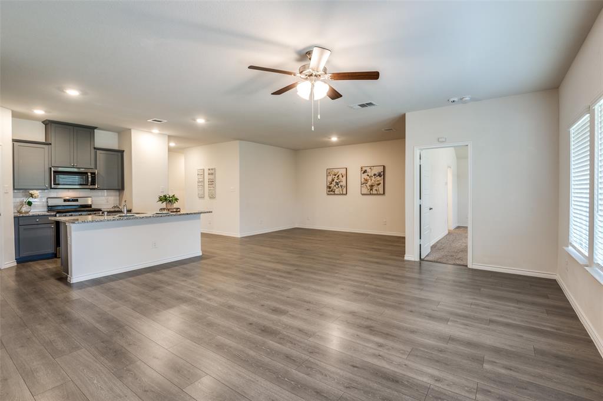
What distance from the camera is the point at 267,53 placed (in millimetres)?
3016

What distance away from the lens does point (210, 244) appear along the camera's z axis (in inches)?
273

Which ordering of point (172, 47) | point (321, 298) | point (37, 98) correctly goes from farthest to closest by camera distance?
point (37, 98) > point (321, 298) > point (172, 47)

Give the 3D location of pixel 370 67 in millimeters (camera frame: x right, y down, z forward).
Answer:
(809, -1569, 3367)

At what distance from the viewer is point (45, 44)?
2.80m

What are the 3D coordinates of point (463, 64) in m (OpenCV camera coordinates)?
(1.86, -1.57, 3.29)

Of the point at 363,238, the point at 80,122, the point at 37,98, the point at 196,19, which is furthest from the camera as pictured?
the point at 363,238

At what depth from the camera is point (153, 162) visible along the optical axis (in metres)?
6.94

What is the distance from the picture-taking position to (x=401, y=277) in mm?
4262

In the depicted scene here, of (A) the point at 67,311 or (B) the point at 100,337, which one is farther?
(A) the point at 67,311

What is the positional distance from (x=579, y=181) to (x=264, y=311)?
145 inches

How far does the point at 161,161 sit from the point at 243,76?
14.7ft

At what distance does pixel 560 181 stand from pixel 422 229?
207cm

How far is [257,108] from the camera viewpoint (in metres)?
4.95

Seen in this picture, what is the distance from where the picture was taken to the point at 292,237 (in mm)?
8047

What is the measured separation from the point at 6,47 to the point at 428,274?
5807mm

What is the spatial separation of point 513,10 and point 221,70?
115 inches

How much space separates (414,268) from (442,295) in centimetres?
126

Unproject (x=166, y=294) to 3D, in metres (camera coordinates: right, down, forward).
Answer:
(-1.70, 1.18, 3.59)

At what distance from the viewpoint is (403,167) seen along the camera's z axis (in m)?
8.05

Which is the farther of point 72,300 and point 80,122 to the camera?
point 80,122

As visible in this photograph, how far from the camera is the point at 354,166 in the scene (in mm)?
8938
